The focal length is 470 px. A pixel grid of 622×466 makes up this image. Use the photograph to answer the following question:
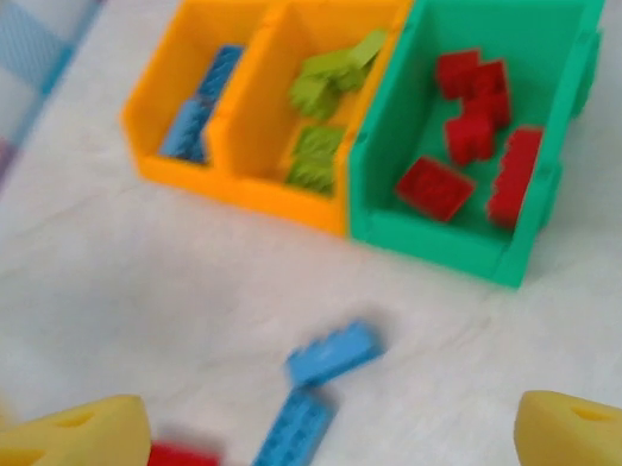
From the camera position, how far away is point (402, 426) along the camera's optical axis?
0.308 meters

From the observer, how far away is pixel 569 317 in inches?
11.36

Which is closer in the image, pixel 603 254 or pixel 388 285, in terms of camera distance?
pixel 603 254

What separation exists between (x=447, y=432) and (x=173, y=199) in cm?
33.4

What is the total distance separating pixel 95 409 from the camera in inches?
3.25

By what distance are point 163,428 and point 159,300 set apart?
0.373 feet

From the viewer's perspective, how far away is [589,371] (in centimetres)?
27.4

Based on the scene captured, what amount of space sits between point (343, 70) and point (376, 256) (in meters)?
0.163

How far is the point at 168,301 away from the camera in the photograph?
433 mm

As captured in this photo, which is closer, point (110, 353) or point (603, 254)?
point (603, 254)

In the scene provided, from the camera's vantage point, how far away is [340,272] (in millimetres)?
368

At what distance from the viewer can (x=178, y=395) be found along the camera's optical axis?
1.284 ft

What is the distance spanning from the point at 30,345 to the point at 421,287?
413 millimetres

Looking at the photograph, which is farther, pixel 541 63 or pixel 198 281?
pixel 198 281

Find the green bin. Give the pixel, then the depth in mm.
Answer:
(435, 240), 299 mm

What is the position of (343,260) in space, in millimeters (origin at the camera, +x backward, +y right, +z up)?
(-371, 26, -22)

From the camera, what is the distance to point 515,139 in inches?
12.20

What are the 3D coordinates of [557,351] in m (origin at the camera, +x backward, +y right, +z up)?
(-0.285, 0.154, -0.074)
